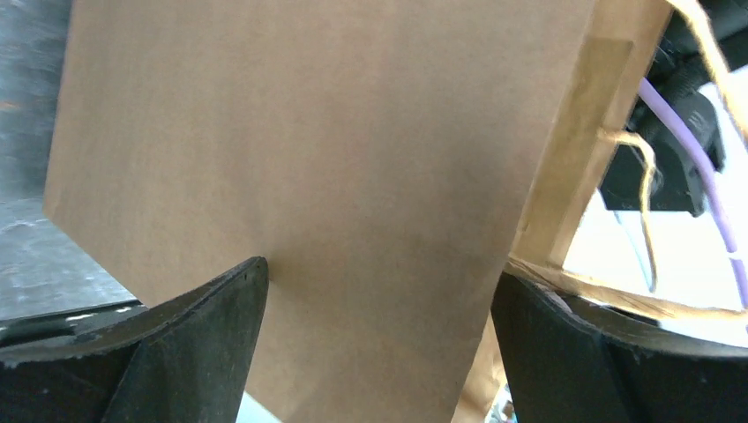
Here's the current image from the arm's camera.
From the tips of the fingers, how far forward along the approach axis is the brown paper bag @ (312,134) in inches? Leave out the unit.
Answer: 1.4
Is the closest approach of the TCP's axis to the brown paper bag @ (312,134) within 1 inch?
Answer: Nope
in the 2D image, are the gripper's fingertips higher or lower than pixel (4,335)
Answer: Higher
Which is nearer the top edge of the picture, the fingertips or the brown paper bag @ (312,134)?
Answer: The brown paper bag @ (312,134)
